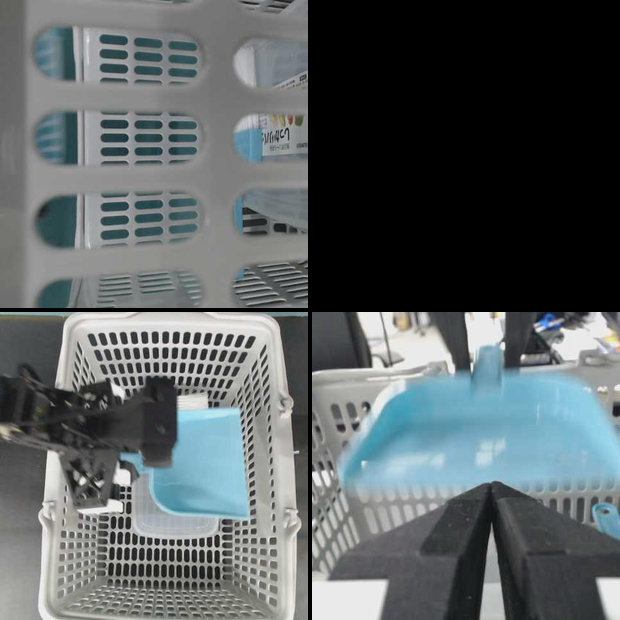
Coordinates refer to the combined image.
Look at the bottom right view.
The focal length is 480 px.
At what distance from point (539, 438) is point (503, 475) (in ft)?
0.153

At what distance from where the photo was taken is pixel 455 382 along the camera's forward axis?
29.8 centimetres

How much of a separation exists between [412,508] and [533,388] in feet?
0.719

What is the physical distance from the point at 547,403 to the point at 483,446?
0.056 meters

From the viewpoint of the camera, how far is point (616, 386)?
412 mm

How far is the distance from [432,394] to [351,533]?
23.6 cm

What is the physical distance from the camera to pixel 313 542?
16.63 inches

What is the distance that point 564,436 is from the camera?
275mm

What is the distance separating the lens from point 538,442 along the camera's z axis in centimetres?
27.1

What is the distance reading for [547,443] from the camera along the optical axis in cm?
26.9

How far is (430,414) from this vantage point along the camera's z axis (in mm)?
305

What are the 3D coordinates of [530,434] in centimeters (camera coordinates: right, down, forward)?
(3.8, -1.9, 28.0)

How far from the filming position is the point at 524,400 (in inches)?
11.73

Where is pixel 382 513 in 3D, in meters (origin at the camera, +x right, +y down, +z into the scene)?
(-0.084, 0.048, 0.483)
